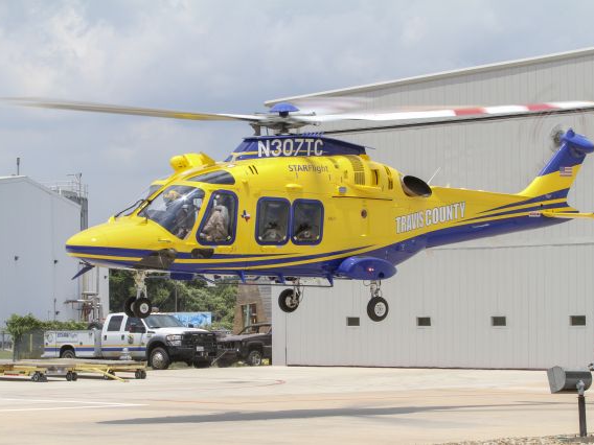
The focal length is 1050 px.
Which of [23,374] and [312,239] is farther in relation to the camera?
[23,374]

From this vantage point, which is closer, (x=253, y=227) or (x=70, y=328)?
(x=253, y=227)

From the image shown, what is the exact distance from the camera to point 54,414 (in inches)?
687

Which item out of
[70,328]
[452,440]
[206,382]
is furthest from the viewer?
[70,328]

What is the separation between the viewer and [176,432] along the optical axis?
1437 centimetres

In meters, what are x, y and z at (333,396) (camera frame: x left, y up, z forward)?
(-0.76, -3.68, 22.16)

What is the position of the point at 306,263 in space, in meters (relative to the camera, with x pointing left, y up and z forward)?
(-0.18, -0.75, 19.11)

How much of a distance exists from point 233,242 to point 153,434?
4.71 metres

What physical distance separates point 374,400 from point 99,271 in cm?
5426

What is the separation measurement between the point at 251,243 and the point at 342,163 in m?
2.58

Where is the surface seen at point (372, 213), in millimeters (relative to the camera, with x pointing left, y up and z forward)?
(-1455, 171, 20095)

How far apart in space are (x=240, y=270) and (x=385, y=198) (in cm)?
352

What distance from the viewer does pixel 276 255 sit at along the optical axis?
1863 centimetres

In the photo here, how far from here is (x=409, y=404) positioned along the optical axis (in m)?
19.9

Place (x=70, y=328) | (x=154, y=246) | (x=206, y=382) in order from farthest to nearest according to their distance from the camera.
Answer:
1. (x=70, y=328)
2. (x=206, y=382)
3. (x=154, y=246)

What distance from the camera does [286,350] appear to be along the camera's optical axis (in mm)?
36600

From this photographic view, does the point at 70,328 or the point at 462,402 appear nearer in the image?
the point at 462,402

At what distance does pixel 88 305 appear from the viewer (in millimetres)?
69406

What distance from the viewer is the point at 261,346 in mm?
37047

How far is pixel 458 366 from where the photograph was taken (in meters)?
32.6

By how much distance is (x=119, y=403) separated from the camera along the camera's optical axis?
19897 millimetres

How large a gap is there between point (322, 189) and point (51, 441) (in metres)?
7.71

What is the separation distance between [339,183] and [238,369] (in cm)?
1616
